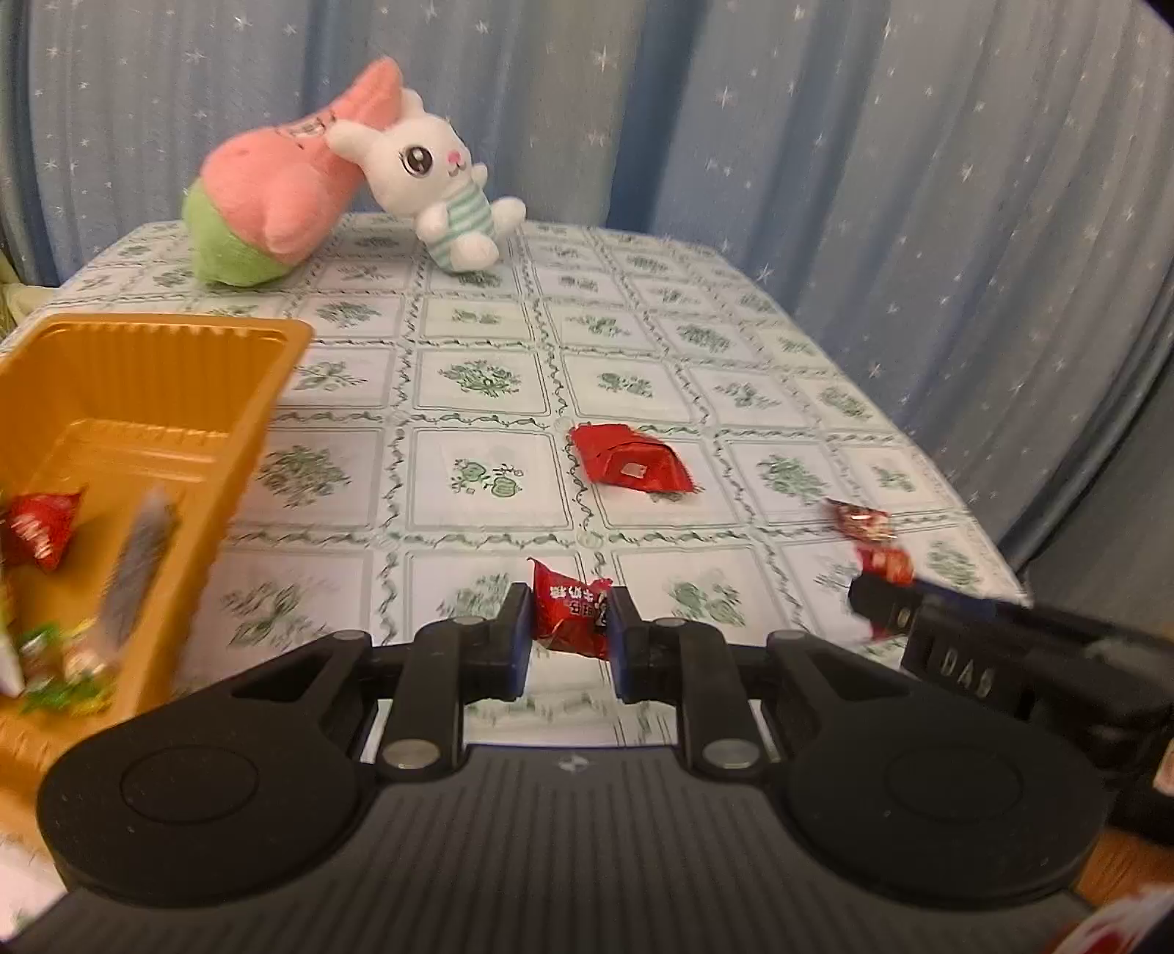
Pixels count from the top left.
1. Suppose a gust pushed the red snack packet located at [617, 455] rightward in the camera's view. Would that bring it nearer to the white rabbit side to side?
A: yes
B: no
B: no
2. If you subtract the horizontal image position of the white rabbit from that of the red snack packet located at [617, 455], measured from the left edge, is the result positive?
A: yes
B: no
A: yes
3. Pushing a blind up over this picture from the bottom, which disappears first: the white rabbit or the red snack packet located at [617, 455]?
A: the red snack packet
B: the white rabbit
A: the red snack packet
